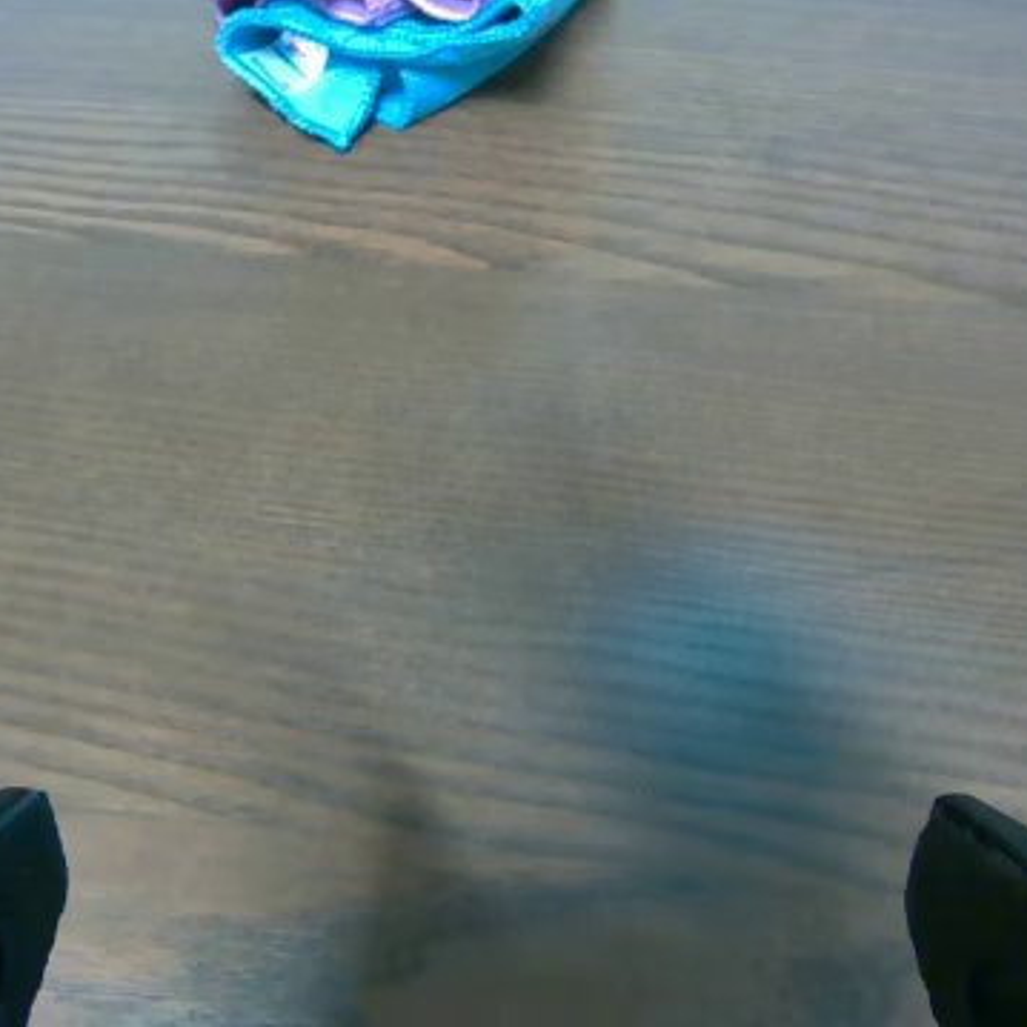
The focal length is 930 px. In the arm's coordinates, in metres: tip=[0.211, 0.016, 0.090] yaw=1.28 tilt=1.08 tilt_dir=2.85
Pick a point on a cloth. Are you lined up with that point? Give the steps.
Cloth: at (336, 72)
Going straight down, the gripper lands at: (470, 1000)
Offset right in the picture ≈ -0.051 m
Offset up in the picture ≈ 0.289 m
Picture right, in the arm's axes = (cos(yaw), sin(yaw)) = (cos(1.28), sin(1.28)) = (0.287, 0.958)
Picture up, in the arm's axes = (-sin(yaw), cos(yaw)) = (-0.958, 0.287)
Move = offset right * picture right + offset up * picture up = -0.051 * (0.287, 0.958) + 0.289 * (-0.958, 0.287) = (-0.291, 0.034) m
Target = tip + move = (0.211, 0.016) + (-0.291, 0.034) = (-0.080, 0.050) m
Length of the move = sqrt((-0.291)^2 + 0.034^2) = 0.293 m
Lined up (within 0.02 m)? 0.293 >= 0.02, so no
